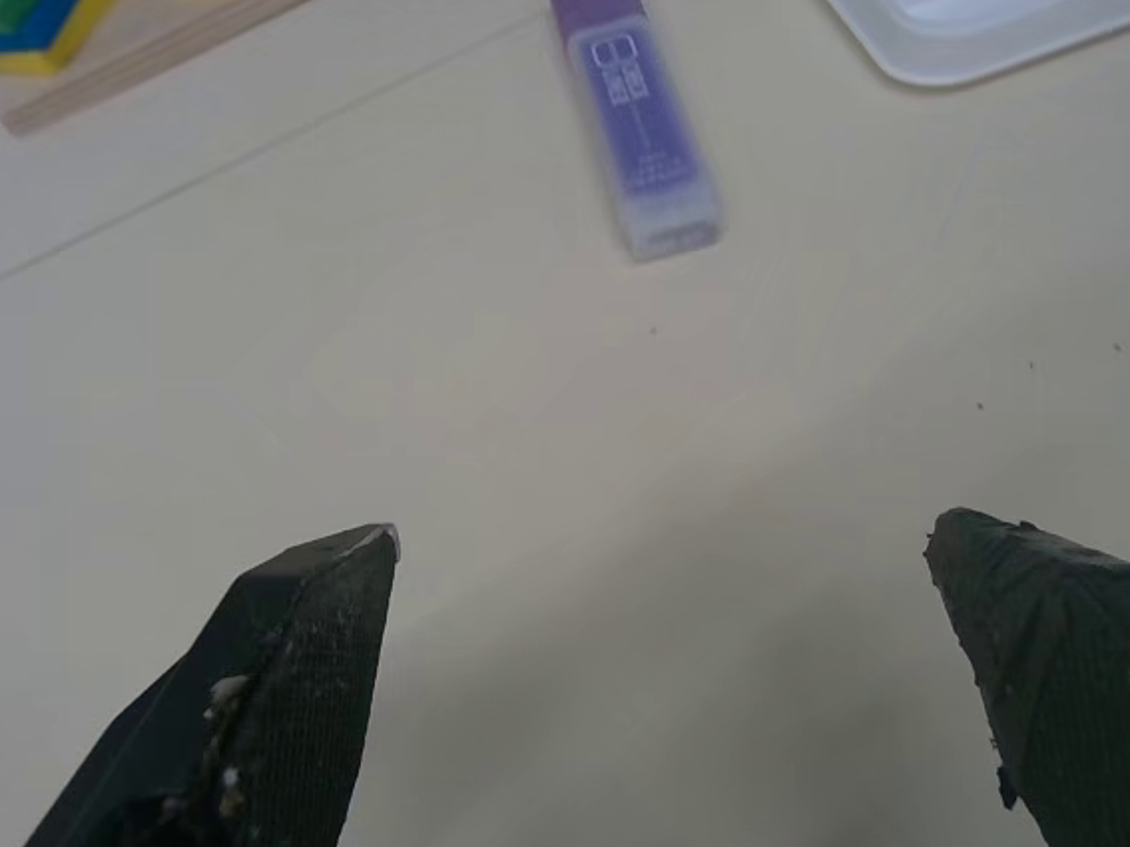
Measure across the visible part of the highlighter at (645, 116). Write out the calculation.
Real size ≈ 2.2 cm
Opposite edges: (597, 131), (677, 107)
Size in pixels = √((677 − 597)² + (131 − 107)²) = 84 px
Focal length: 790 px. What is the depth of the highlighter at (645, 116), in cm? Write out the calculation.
Depth = focal length × real size ÷ size in pixels = 790 × 2.2 ÷ 84 = 20.7 cm
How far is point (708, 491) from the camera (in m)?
0.173
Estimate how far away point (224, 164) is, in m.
0.261
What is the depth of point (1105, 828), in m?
0.069
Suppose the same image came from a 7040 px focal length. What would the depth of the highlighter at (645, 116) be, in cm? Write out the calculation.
Depth = focal length × real size ÷ size in pixels = 7040 × 2.2 ÷ 84 = 184.4 cm
